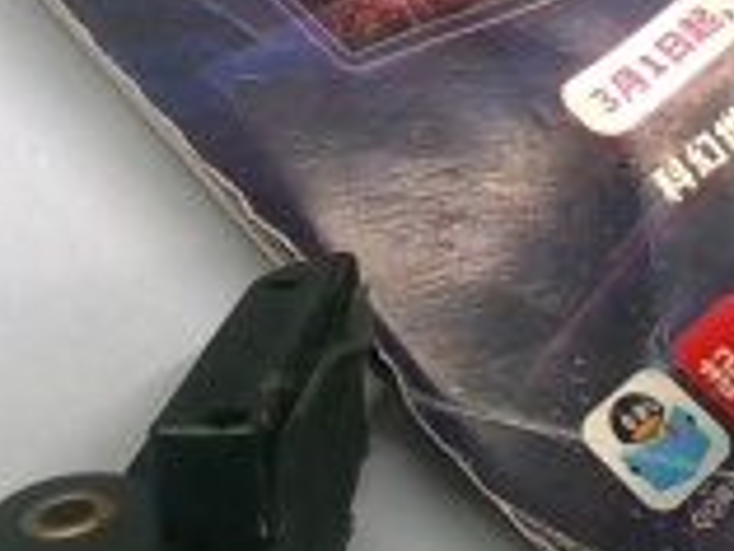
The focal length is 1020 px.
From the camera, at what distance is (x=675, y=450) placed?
101 mm

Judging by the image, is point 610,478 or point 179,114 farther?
point 179,114

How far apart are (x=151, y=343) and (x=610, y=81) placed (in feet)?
0.208

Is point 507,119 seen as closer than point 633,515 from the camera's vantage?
No

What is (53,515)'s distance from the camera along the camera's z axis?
0.216 ft

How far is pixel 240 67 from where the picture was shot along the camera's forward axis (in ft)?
0.406

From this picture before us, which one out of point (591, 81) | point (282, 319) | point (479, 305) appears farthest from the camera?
point (591, 81)

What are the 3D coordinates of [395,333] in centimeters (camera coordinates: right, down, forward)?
(0.3, 0.6, 9.6)

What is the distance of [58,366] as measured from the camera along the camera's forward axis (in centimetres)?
11.3

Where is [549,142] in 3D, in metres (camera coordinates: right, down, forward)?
(0.022, -0.016, 0.121)

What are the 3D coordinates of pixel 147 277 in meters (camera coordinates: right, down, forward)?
(-0.024, 0.000, 0.119)

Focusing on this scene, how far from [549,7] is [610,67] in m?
0.012

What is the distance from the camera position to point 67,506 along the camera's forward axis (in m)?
0.067

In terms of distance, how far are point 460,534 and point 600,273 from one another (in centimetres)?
3.2

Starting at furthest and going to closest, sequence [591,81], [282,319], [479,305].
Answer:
[591,81], [479,305], [282,319]

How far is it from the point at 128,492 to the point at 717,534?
0.055 meters

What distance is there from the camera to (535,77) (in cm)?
12.6

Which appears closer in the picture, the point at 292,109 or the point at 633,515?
the point at 633,515

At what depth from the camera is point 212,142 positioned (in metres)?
0.118

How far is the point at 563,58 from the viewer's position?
0.417 ft

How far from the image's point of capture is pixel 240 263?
0.120 meters

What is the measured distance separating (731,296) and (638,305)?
11mm
